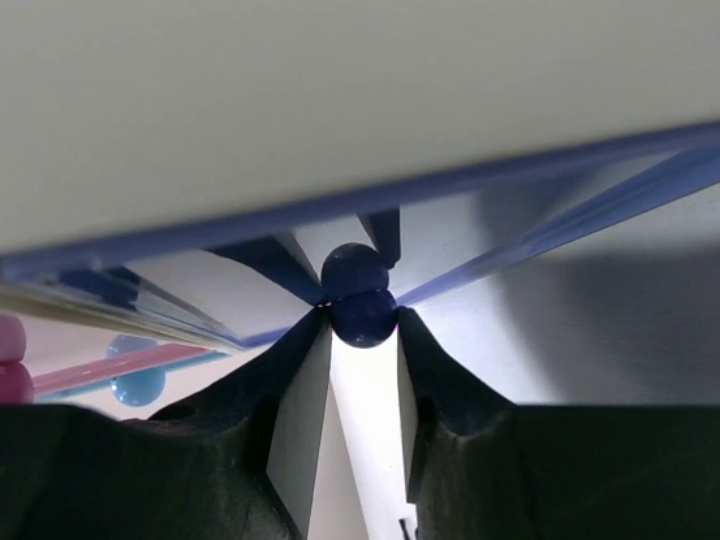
Which object lies further away from the lens, point (611, 256) or point (448, 290)?
Farther: point (448, 290)
So how far away from us is point (369, 513) in this picture? In m, please.
That's 0.602 metres.
Point (477, 277) closer than 0.12 metres to the lens? Reply YES or NO.
NO
what depth is point (275, 514) at
In m, please.
Point (275, 514) sits about 0.082 metres away.
distance point (275, 514) and point (477, 277)
In m, please.
Somewhere around 0.100 metres.
